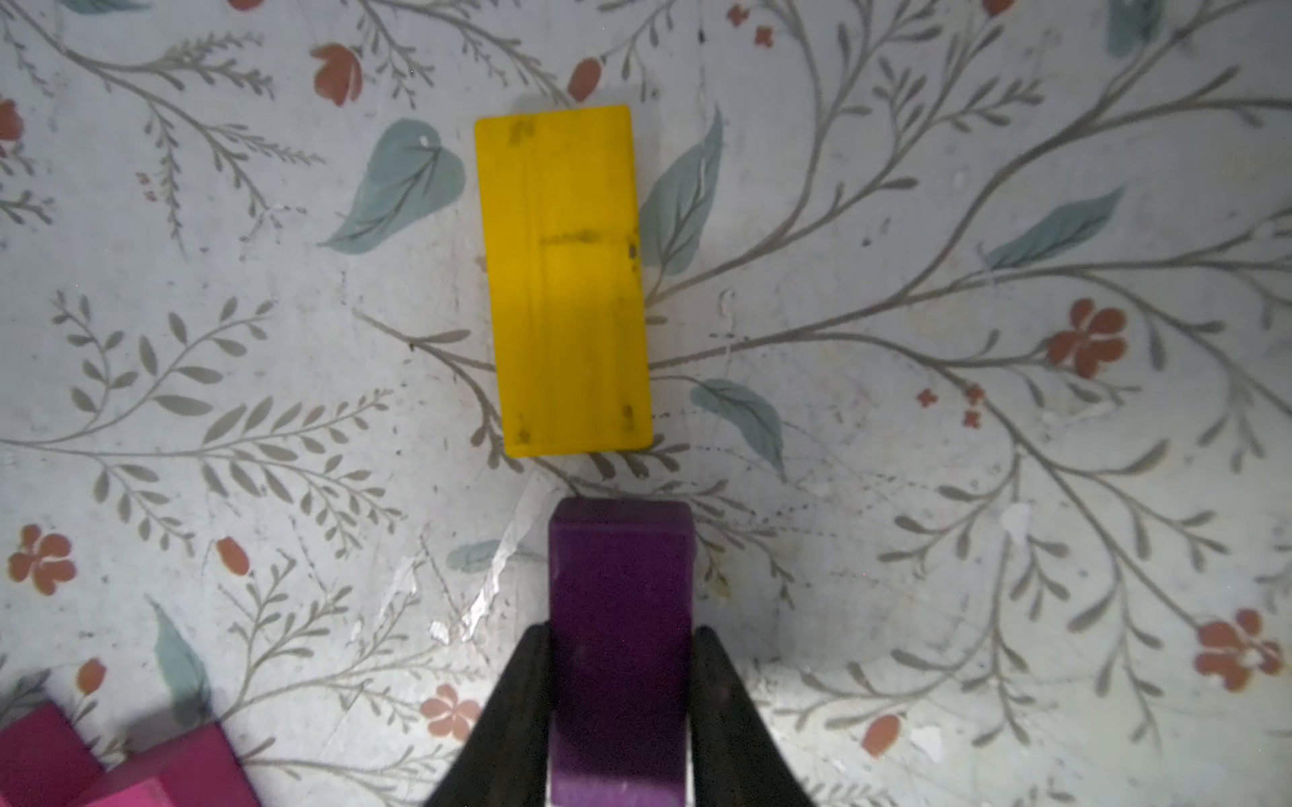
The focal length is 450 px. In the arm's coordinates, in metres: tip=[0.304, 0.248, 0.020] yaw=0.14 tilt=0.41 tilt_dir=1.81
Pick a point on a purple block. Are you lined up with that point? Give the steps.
Purple block: pixel (621, 550)
Going straight down, the gripper lands at: (628, 654)
Gap right in the image ≈ -0.001 m
Gap up in the image ≈ 0.023 m
Image right, in the arm's axes = (cos(yaw), sin(yaw)) = (cos(0.14), sin(0.14)) = (0.990, 0.140)
Image up, in the arm's axes = (-sin(yaw), cos(yaw)) = (-0.140, 0.990)
Move = gap right × image right + gap up × image up = -0.001 × (0.990, 0.140) + 0.023 × (-0.140, 0.990) = (-0.004, 0.023) m
New position = tip + move = (0.304, 0.248) + (-0.004, 0.023) = (0.300, 0.271) m
Length of the move = √((-0.004)² + 0.023²) = 0.023 m
Lined up (within 0.02 m)? 0.023 ≥ 0.02, so no
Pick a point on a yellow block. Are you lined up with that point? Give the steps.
Yellow block: pixel (558, 191)
Going straight down, the gripper lands at: (628, 654)
Gap right in the image ≈ -0.012 m
Gap up in the image ≈ 0.087 m
Image right, in the arm's axes = (cos(yaw), sin(yaw)) = (cos(0.14), sin(0.14)) = (0.990, 0.140)
Image up, in the arm's axes = (-sin(yaw), cos(yaw)) = (-0.140, 0.990)
Move = gap right × image right + gap up × image up = -0.012 × (0.990, 0.140) + 0.087 × (-0.140, 0.990) = (-0.024, 0.084) m
New position = tip + move = (0.304, 0.248) + (-0.024, 0.084) = (0.280, 0.332) m
Length of the move = √((-0.024)² + 0.084²) = 0.087 m
Lined up (within 0.02 m)? 0.087 ≥ 0.02, so no
